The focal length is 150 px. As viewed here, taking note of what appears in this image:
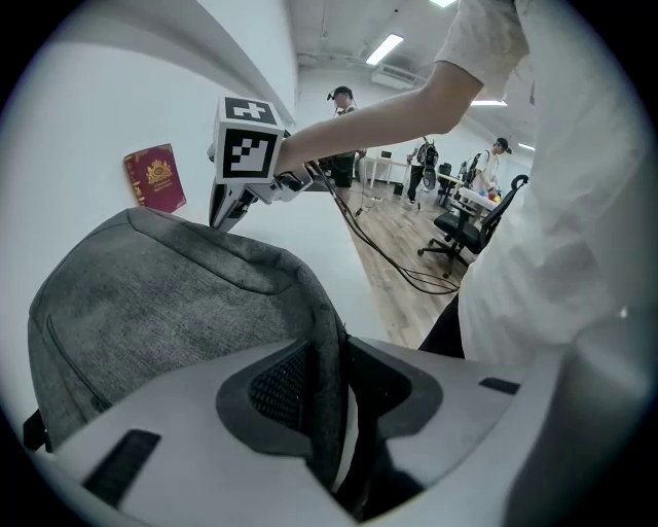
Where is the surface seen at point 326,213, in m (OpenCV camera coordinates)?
(-0.005, -0.125, 0.383)

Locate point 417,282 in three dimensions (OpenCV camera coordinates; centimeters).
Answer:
(84.0, 18.5, 133.8)

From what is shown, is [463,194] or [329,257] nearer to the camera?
[329,257]

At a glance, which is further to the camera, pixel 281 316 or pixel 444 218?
pixel 444 218

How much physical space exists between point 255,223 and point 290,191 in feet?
0.516

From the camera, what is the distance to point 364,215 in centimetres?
243.0

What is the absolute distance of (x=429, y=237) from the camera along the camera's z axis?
2.038m

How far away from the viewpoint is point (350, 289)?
201mm

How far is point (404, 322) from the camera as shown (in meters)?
1.029

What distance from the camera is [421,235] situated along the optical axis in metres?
2.067

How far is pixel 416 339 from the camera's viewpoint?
92.7cm

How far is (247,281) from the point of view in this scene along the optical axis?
145 mm

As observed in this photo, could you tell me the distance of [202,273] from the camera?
136mm

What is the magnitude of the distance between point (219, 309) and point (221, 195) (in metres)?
0.185

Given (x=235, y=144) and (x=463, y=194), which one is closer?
(x=235, y=144)

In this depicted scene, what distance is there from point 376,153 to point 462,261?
3670 mm

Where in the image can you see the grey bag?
[174, 308]

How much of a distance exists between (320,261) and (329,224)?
0.128m
